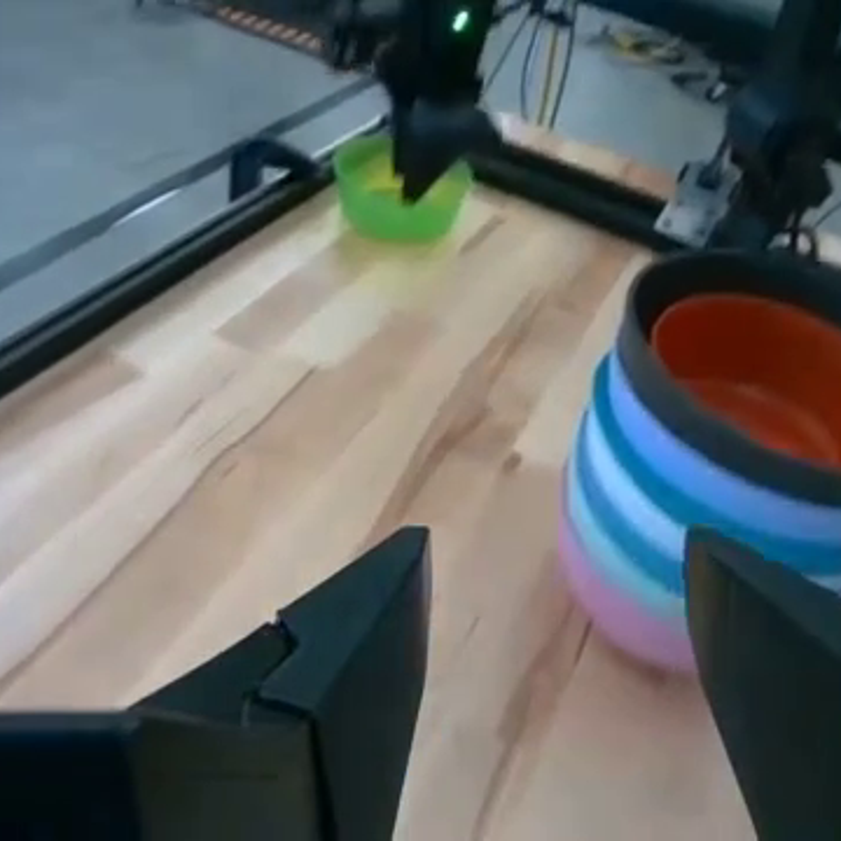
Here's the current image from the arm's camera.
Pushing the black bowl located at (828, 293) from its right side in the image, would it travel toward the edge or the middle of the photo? the middle
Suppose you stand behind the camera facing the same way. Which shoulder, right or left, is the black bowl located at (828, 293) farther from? left
